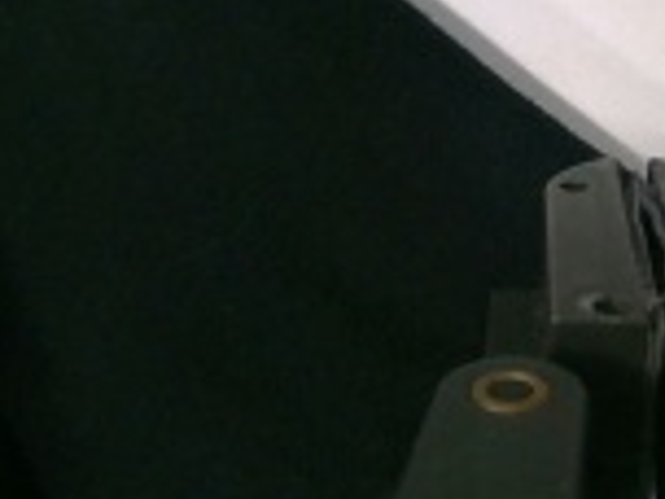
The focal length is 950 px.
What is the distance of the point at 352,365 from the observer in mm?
106

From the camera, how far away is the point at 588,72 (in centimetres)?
12.4

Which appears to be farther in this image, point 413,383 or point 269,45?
point 269,45

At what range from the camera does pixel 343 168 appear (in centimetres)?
12.1

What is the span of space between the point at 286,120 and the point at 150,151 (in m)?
0.025

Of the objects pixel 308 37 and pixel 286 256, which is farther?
pixel 308 37

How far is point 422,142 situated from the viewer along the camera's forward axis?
0.423 feet

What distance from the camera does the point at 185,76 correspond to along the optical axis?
0.154m

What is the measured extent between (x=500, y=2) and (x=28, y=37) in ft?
0.280

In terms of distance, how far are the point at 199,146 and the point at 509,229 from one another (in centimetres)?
6.3

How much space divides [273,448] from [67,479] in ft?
0.151

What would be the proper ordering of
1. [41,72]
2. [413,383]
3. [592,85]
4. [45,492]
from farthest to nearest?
[41,72], [45,492], [592,85], [413,383]

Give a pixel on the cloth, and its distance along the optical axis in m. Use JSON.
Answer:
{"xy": [54, 80], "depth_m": 0.168}

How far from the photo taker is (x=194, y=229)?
141mm

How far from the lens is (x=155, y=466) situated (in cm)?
13.3

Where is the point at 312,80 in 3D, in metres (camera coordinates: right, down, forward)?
(-0.003, -0.025, 0.142)

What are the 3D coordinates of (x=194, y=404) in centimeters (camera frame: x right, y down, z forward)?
(-1.7, 2.0, 13.1)

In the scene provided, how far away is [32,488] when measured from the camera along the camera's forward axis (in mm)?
145
